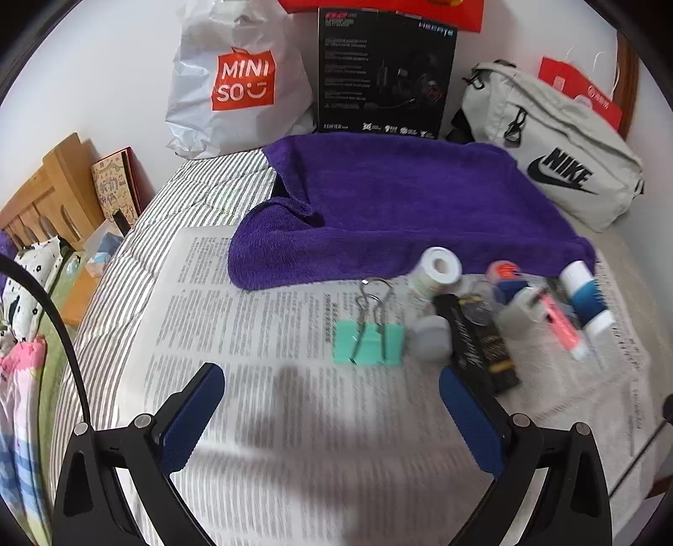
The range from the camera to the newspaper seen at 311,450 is 12 centimetres.
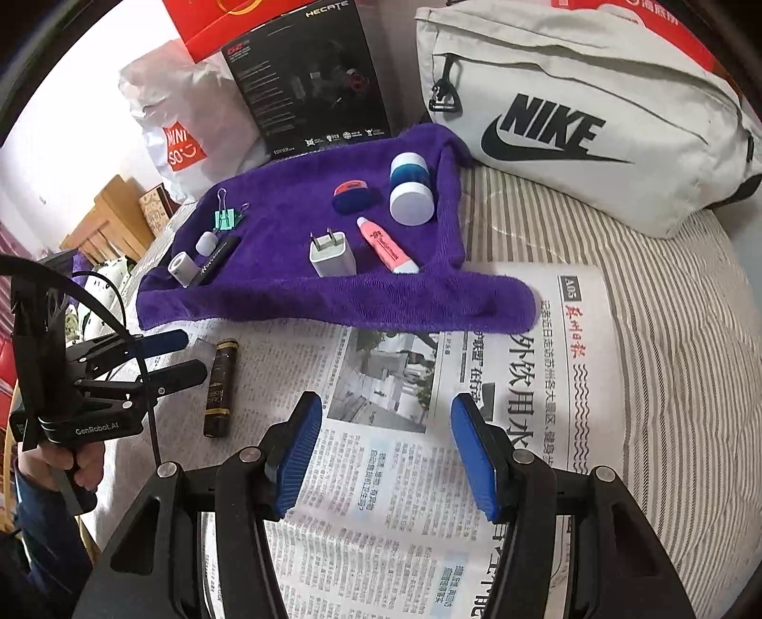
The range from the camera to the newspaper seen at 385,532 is 12 centimetres.
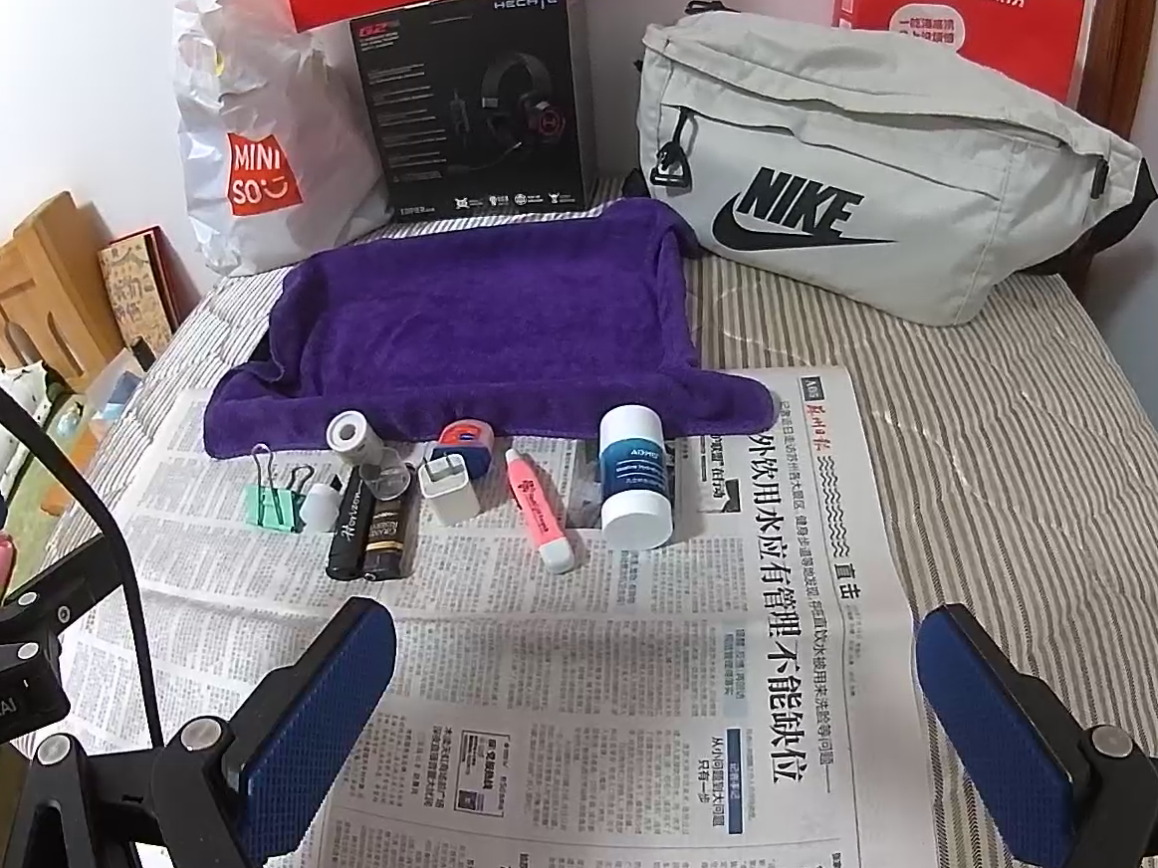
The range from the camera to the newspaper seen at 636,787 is 23 centimetres.
